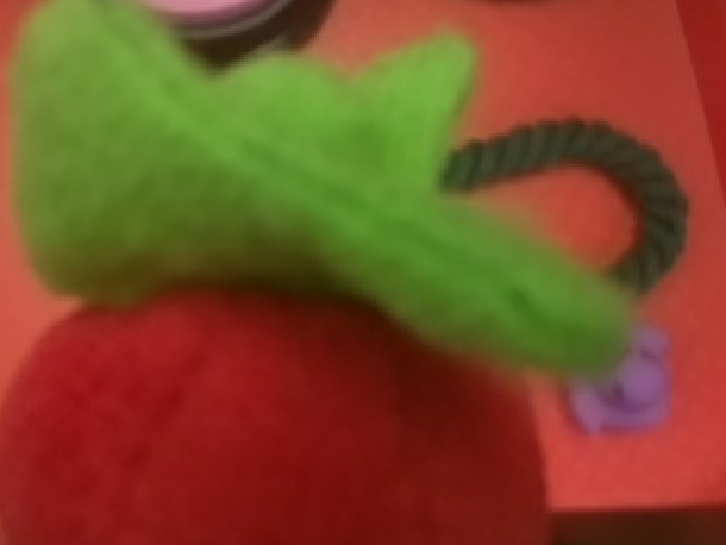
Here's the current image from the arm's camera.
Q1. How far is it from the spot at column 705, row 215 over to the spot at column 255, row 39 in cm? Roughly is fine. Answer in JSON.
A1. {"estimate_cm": 15}

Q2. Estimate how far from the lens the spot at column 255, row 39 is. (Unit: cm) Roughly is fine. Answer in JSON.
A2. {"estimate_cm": 22}

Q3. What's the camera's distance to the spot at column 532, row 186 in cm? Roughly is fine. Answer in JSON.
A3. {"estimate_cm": 25}

